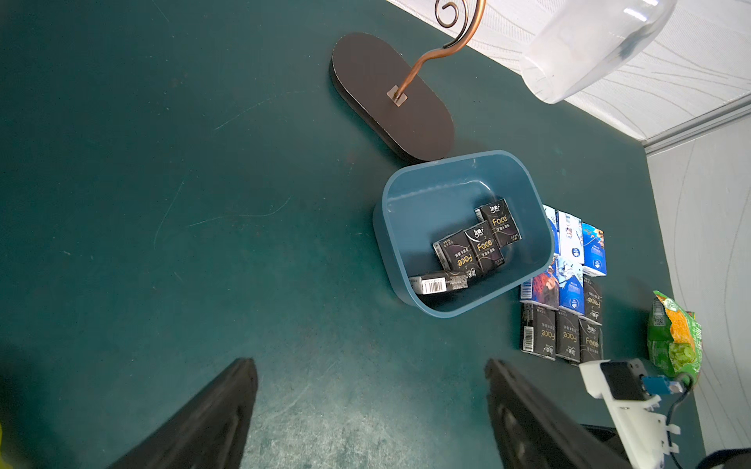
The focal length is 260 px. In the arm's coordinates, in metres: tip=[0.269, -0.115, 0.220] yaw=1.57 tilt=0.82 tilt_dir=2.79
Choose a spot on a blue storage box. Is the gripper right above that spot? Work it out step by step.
Blue storage box: pixel (434, 194)
Going straight down, the gripper lands at: (305, 334)
Gap right in the image ~ 0.172 m
Gap up in the image ~ 0.176 m
Image right, in the arm's axes = (cos(yaw), sin(yaw)) = (cos(1.57), sin(1.57)) = (0.001, 1.000)
Image up, in the arm's axes = (-sin(yaw), cos(yaw)) = (-1.000, 0.001)
Move = gap right * image right + gap up * image up = 0.172 * (0.001, 1.000) + 0.176 * (-1.000, 0.001) = (-0.176, 0.172) m
Target = tip + move = (0.269, -0.115) + (-0.176, 0.172) = (0.093, 0.057) m
Distance to move = sqrt((-0.176)**2 + 0.172**2) = 0.246 m
Lined up (within 0.02 m)? 0.246 >= 0.02, so no
